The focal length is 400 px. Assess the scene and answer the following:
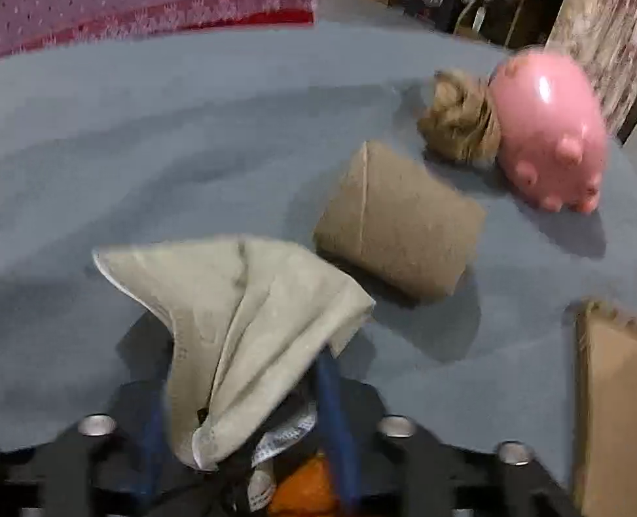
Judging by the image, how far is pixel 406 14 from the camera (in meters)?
1.88

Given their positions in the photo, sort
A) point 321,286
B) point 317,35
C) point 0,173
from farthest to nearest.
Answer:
point 317,35, point 0,173, point 321,286

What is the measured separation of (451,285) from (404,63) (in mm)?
191

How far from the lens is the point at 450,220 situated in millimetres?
142

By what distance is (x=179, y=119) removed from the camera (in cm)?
18.0

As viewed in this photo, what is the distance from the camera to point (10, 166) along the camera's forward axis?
14.8cm

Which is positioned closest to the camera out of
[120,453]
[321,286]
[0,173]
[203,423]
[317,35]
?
[120,453]

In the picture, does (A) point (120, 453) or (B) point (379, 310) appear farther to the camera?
(B) point (379, 310)

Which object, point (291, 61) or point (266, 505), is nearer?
point (266, 505)

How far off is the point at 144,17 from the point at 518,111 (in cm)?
91.5

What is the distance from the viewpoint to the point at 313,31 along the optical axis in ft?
0.89

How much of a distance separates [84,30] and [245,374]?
94.5 centimetres

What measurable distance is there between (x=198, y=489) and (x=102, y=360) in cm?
5.3

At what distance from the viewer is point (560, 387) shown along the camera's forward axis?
149 mm

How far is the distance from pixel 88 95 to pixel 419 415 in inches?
8.84

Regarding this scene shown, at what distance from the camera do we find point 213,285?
11.6 cm

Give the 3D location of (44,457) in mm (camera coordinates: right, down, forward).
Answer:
(-52, 40, 59)

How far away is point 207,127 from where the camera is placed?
0.592 feet

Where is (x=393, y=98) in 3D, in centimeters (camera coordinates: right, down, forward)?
(4.8, -9.6, 23.0)

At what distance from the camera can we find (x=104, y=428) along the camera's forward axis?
0.227 feet

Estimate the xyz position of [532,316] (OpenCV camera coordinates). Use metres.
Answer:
(0.100, 0.026, 0.167)

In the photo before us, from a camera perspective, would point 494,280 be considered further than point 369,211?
Yes

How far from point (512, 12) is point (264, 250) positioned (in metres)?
1.93
